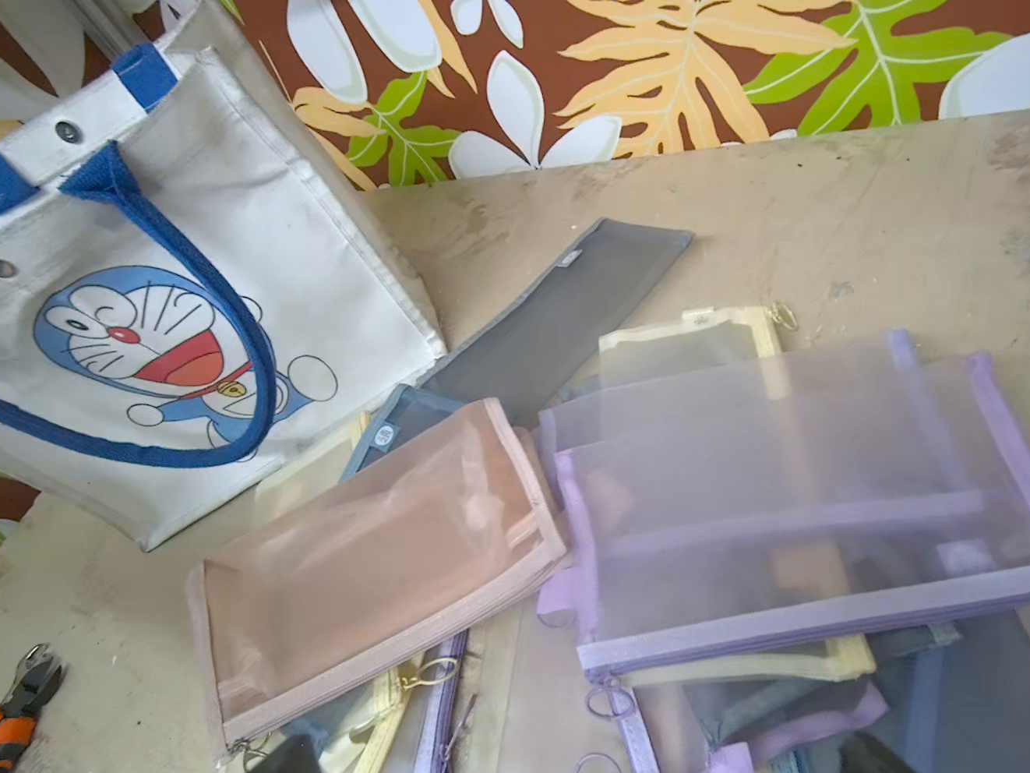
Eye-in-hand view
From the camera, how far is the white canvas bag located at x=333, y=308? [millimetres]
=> 399
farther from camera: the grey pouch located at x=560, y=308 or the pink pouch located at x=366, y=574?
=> grey pouch
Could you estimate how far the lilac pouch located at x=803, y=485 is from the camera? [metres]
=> 0.262
